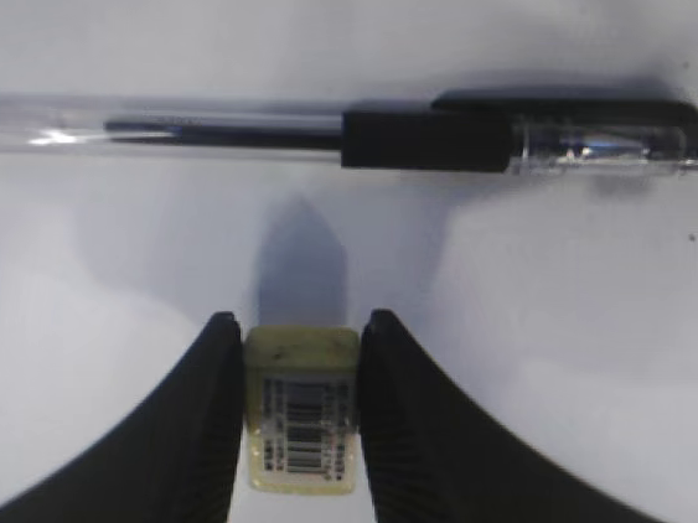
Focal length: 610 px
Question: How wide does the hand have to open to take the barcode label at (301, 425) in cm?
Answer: I'd estimate 1.7cm.

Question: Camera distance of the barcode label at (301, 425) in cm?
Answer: I'd say 11.4cm.

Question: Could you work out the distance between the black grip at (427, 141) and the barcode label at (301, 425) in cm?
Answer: About 5.7cm apart.

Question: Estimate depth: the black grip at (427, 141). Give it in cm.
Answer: Its depth is about 10.8cm.

